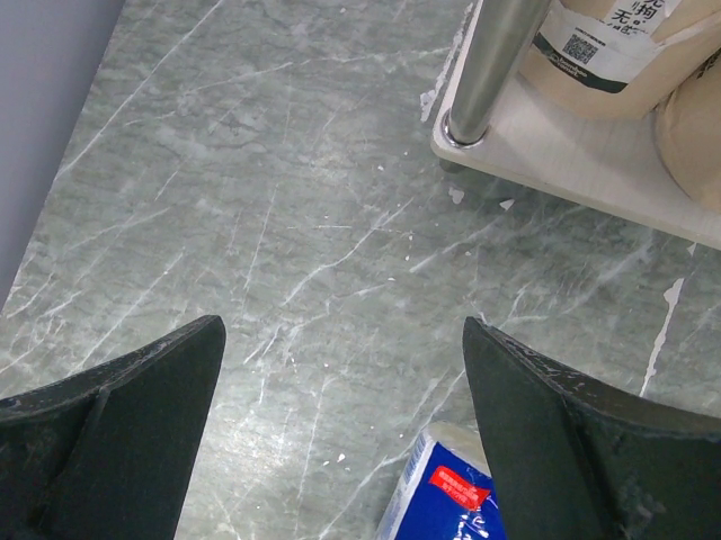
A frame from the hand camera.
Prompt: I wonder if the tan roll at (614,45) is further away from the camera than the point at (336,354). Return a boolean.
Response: False

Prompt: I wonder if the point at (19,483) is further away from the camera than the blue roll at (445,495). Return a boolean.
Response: False

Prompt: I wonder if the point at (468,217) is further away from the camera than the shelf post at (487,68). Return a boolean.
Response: True

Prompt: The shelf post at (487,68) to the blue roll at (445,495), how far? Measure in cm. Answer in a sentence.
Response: Taking depth into account, the shelf post at (487,68) and the blue roll at (445,495) are 22.1 cm apart.

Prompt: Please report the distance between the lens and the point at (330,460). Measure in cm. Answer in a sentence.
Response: In this image, the depth of the point at (330,460) is roughly 34.0 cm.

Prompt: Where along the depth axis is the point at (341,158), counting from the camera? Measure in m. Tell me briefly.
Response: The point at (341,158) is at a depth of 0.354 m.

